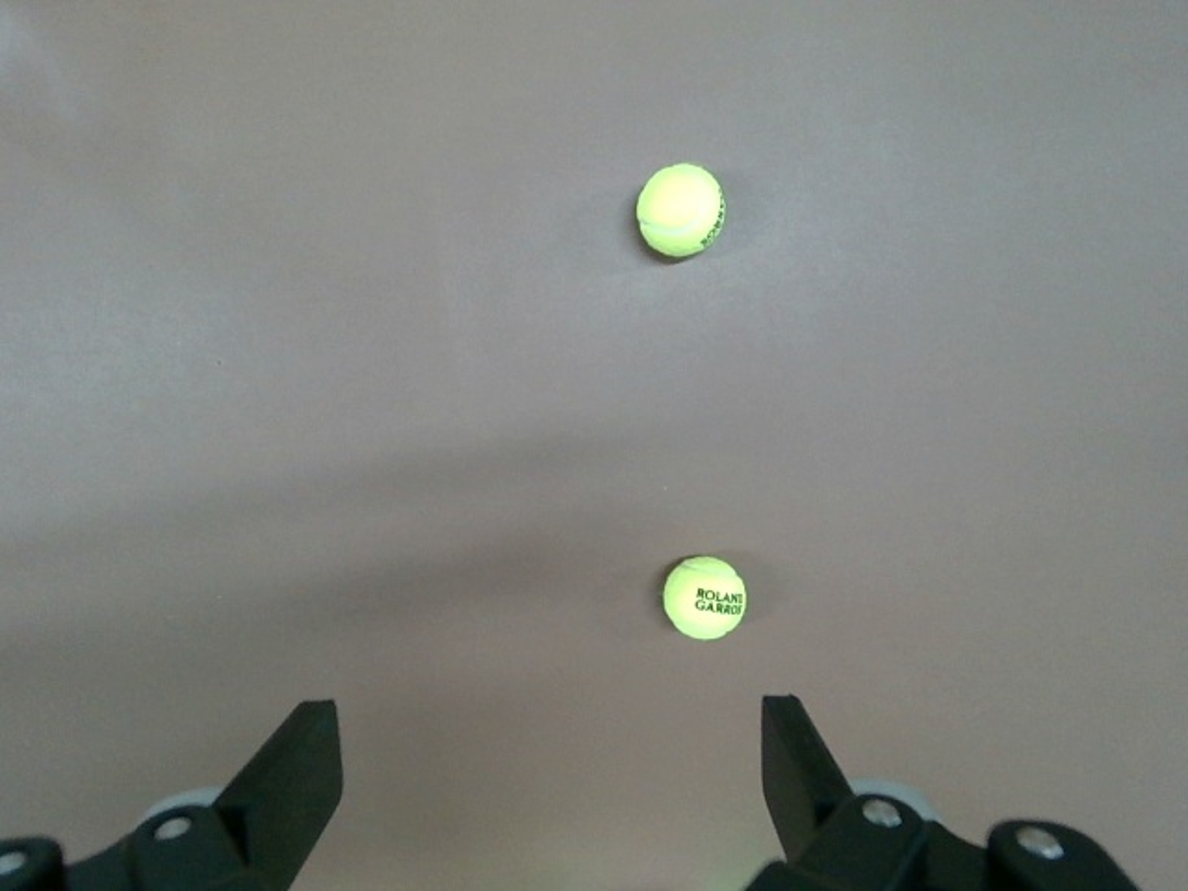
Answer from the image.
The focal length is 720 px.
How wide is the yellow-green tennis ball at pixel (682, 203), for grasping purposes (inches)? 2.5 in
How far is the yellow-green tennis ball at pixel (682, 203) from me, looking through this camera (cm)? 52.8 cm
